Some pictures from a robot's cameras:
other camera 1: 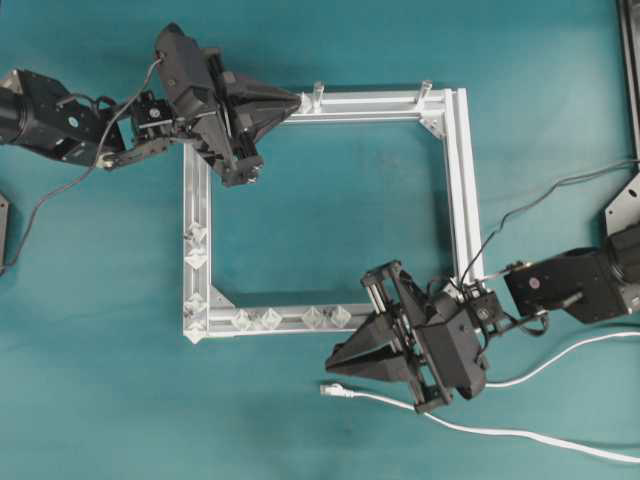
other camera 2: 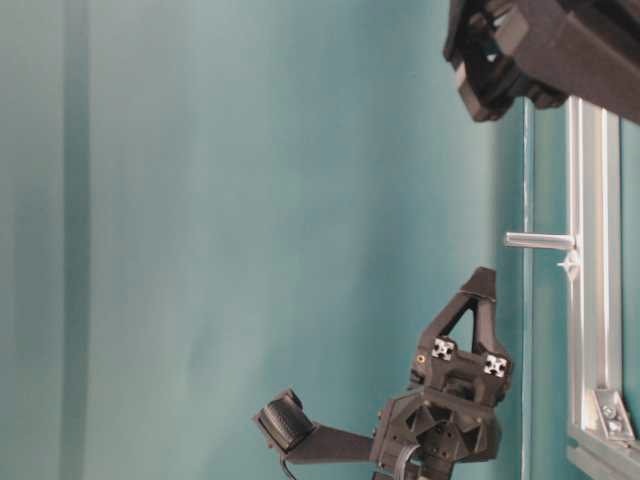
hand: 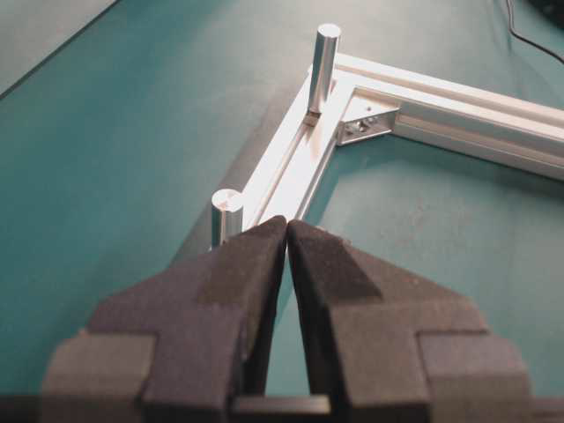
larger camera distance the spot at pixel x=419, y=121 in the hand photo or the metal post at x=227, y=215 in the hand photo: spot at pixel x=419, y=121 in the hand photo
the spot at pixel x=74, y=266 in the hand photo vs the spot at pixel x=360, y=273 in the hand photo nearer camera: spot at pixel x=360, y=273 in the hand photo
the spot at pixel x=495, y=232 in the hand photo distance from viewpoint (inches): 12.3
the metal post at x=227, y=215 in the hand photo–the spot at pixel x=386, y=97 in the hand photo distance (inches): 7.4
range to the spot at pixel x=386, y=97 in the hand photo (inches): 13.9
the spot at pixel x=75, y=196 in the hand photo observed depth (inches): 12.3
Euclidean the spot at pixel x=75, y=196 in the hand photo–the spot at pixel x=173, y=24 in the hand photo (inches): 7.9
